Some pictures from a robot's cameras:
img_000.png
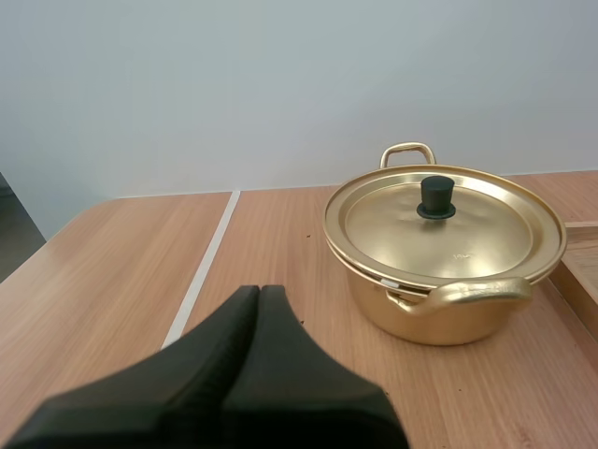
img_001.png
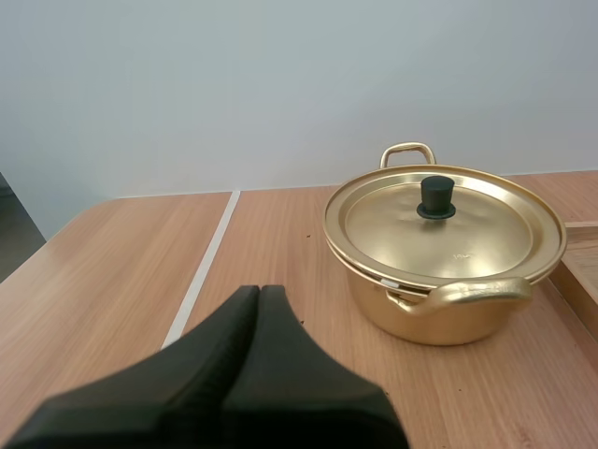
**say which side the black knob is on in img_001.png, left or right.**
right

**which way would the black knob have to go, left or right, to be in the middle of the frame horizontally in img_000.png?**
left

